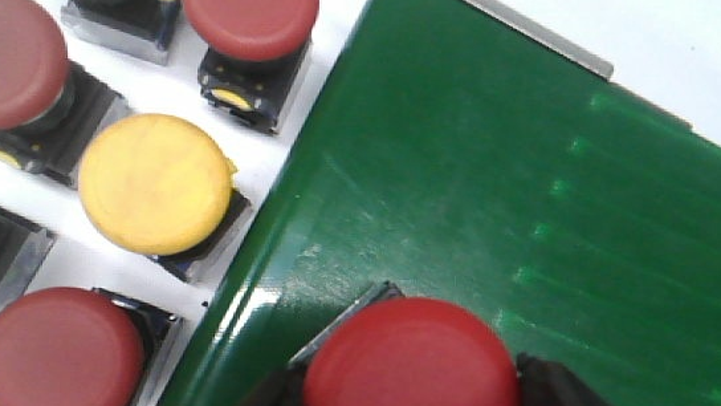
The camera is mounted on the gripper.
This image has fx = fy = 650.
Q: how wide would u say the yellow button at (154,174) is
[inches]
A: 1.5 inches.
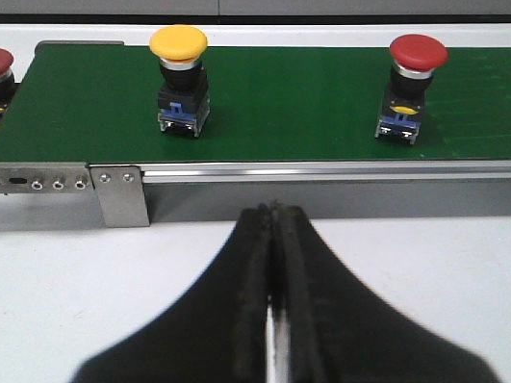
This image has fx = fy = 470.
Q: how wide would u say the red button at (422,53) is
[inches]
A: 1.5 inches.
